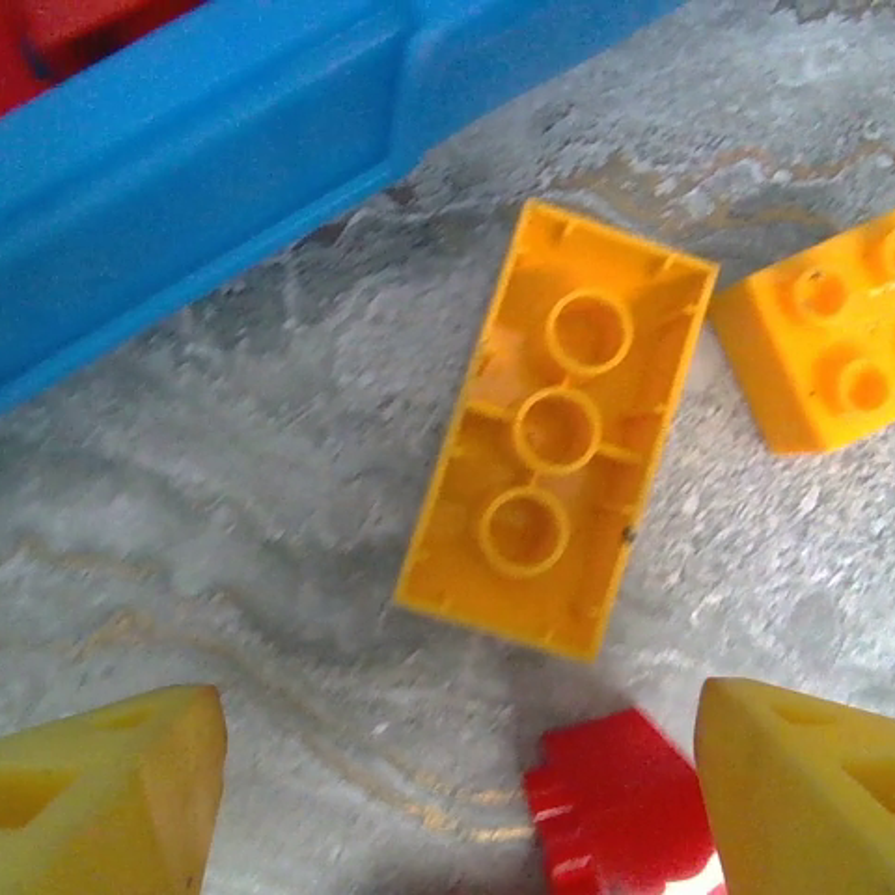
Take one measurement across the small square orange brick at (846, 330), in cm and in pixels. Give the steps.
True size ≈ 3.1 cm
Opposite edges: (809, 248), (889, 424)
Size in the image = √((889 − 809)² + (424 − 248)²) = 193 px
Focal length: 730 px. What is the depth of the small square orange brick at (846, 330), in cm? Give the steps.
Depth = focal length × true size ÷ size in the image = 730 × 3.1 ÷ 193 = 11.7 cm
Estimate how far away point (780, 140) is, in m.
0.137
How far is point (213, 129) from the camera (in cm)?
7.8
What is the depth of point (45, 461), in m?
0.128
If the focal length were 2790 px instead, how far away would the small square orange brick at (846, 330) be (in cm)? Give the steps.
Depth = focal length × true size ÷ size in the image = 2790 × 3.1 ÷ 193 = 44.8 cm
